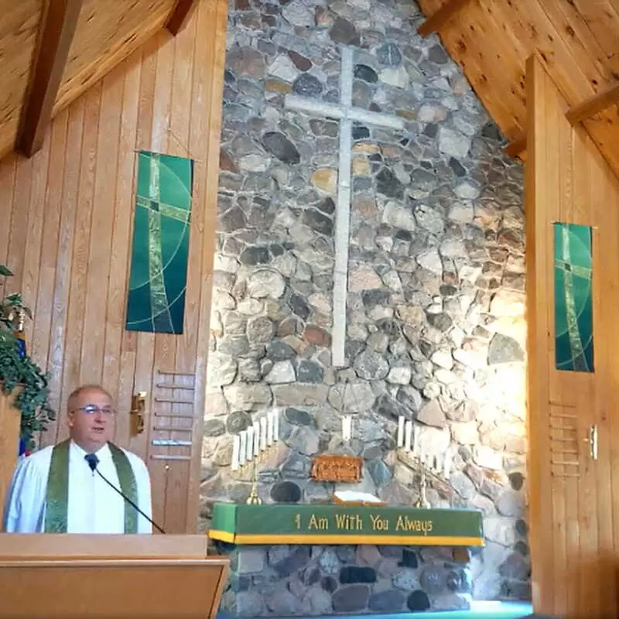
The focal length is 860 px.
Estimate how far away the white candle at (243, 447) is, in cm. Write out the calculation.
Edges: (243, 431), (243, 465)
Actual span: about 23.2 cm
Span in pixels = 465 - 431 = 34 px
Depth = focal length * actual span / span in pixels = 860 * 23.2 / 34 = 586.8 cm
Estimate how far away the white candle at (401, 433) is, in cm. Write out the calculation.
Edges: (402, 415), (399, 448)
Actual span: about 23.9 cm
Span in pixels = sqrt((402 - 399)^2 + (448 - 415)^2) = 33 px
Depth = focal length * actual span / span in pixels = 860 * 23.9 / 33 = 622.8 cm
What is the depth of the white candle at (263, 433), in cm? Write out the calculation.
Edges: (263, 416), (262, 450)
Actual span: about 23.6 cm
Span in pixels = sqrt((263 - 262)^2 + (450 - 416)^2) = 34 px
Depth = focal length * actual span / span in pixels = 860 * 23.6 / 34 = 596.9 cm
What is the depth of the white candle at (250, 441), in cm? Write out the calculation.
Edges: (251, 426), (249, 461)
Actual span: about 24.2 cm
Span in pixels = sqrt((251 - 249)^2 + (461 - 426)^2) = 35 px
Depth = focal length * actual span / span in pixels = 860 * 24.2 / 35 = 594.6 cm
